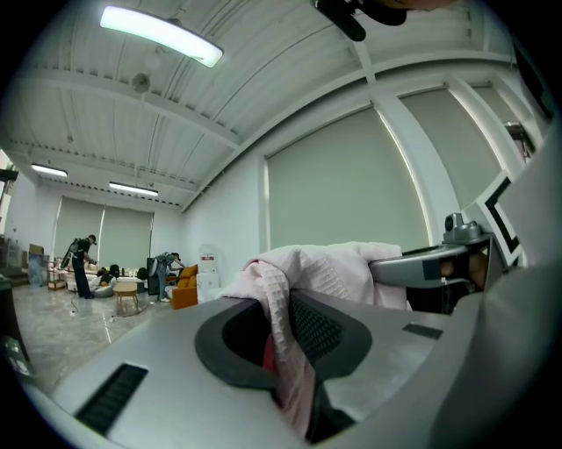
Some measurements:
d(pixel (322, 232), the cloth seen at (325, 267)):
1167 mm
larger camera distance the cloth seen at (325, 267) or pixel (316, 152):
Pixel (316, 152)
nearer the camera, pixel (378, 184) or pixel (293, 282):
Pixel (293, 282)
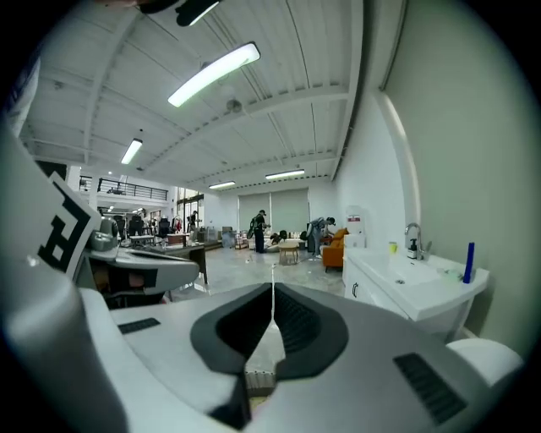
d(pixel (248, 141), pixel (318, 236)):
3043 mm
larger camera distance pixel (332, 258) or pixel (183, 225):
Pixel (183, 225)
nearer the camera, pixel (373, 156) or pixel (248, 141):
Pixel (373, 156)
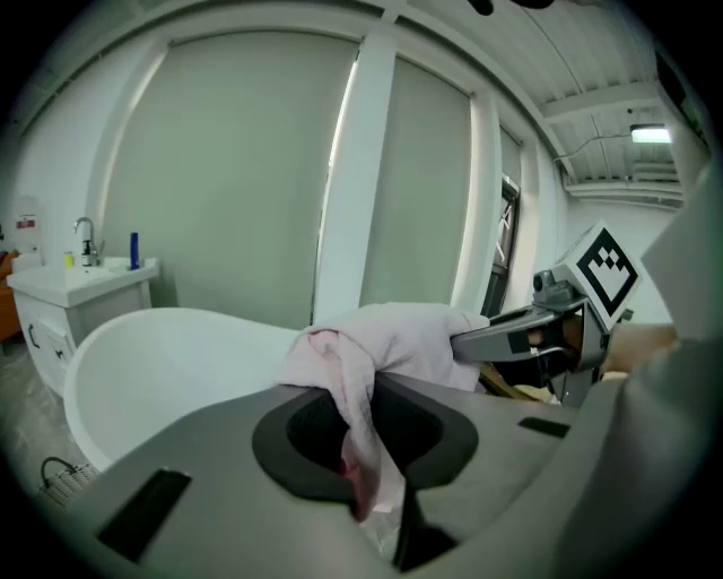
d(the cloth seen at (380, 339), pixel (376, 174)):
861 mm
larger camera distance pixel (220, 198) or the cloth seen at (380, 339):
Pixel (220, 198)
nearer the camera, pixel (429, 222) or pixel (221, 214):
Pixel (221, 214)
